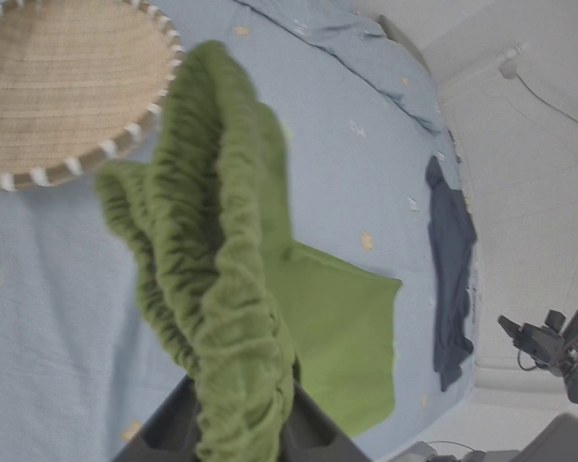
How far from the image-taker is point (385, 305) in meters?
0.390

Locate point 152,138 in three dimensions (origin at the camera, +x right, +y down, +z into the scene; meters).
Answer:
(-0.143, -0.102, 0.216)

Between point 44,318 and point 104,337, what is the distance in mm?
61

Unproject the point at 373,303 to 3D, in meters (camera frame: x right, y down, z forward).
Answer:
(0.137, 0.113, 0.367)

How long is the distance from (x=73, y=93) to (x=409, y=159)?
28.50 inches

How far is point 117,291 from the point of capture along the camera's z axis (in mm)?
180

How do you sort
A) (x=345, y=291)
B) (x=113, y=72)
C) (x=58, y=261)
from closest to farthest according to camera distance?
1. (x=58, y=261)
2. (x=113, y=72)
3. (x=345, y=291)

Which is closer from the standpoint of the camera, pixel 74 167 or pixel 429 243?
pixel 74 167

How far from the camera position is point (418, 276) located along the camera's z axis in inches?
20.48

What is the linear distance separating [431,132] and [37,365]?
44.27 inches

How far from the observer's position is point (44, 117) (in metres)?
0.153

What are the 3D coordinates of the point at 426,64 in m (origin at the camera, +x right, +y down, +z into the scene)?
(0.951, -1.072, 1.292)

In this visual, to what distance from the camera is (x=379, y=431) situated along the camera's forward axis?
0.369 metres

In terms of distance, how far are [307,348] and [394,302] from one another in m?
0.250

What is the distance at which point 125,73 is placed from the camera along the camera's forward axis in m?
0.203

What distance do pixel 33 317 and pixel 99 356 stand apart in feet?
0.246

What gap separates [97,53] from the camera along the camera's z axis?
186 mm

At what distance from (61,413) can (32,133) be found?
29.4 centimetres

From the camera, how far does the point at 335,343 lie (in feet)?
0.986

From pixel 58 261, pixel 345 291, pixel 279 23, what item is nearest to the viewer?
pixel 58 261

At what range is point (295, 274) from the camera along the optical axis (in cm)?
28.7

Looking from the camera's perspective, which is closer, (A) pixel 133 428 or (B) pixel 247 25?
(A) pixel 133 428

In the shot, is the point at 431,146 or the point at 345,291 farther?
the point at 431,146
